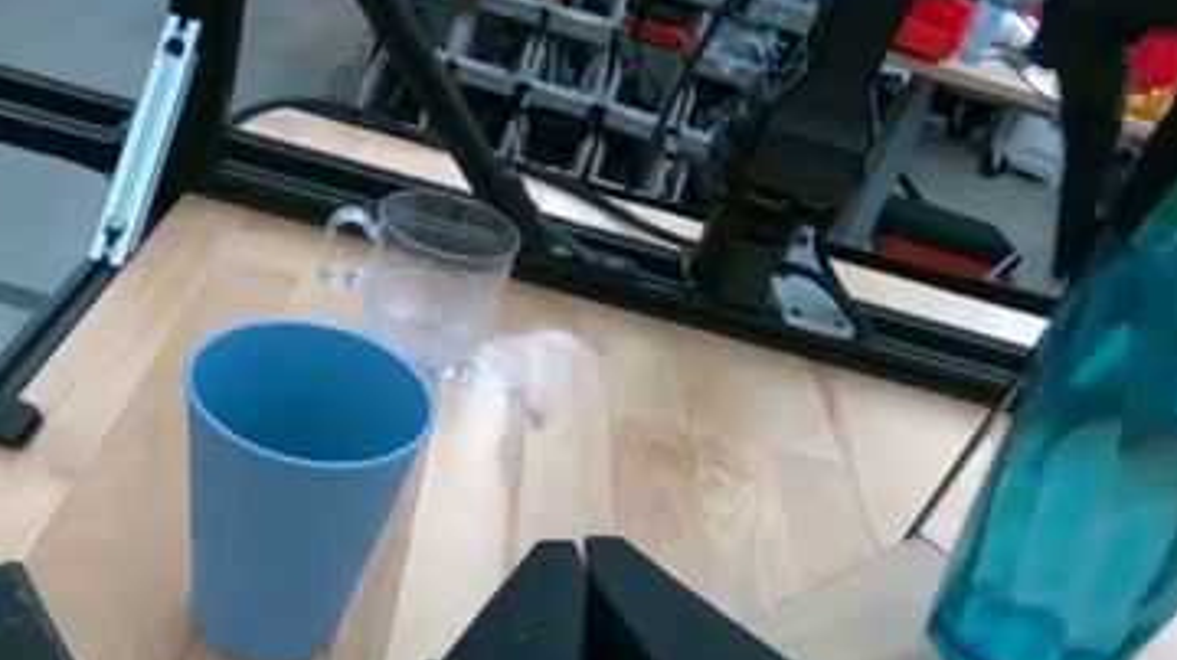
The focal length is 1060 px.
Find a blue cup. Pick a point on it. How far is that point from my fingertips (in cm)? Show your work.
Where the fingertips would meet: pixel (575, 581), depth: about 10.9 cm
Blue cup: pixel (312, 400), depth: about 38.5 cm
Forward = object depth - fingertip depth = 38.5 - 10.9 = 27.6 cm
Right of the fingertips: about -6.9 cm
Down from the fingertips: about -1.9 cm
Total distance = sqrt(forward^2 + right^2 + down^2) = sqrt(27.6^2 + (-6.9)^2 + (-1.9)^2) = 28.5 cm
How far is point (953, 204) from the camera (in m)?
3.633
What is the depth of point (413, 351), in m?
0.543
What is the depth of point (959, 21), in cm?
205.0
